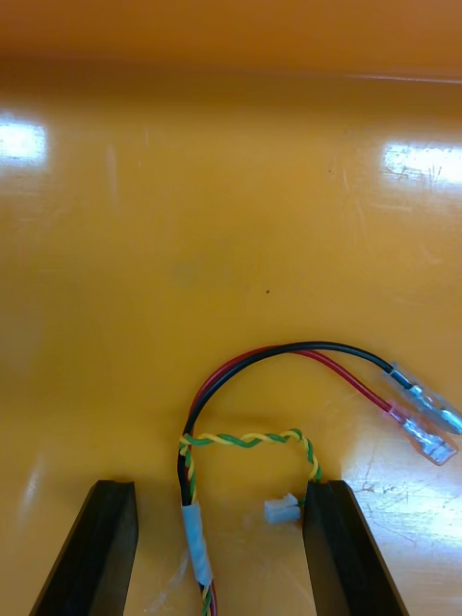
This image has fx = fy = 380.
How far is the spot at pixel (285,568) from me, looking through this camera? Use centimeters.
approx. 10.8 cm
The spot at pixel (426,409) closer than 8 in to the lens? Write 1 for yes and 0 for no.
1
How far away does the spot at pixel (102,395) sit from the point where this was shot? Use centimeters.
approx. 9.7 cm
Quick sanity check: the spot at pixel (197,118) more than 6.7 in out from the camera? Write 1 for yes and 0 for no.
0
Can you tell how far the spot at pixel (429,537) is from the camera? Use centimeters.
approx. 10.6 cm
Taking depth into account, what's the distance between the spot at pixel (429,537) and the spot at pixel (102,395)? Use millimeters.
approx. 99 mm
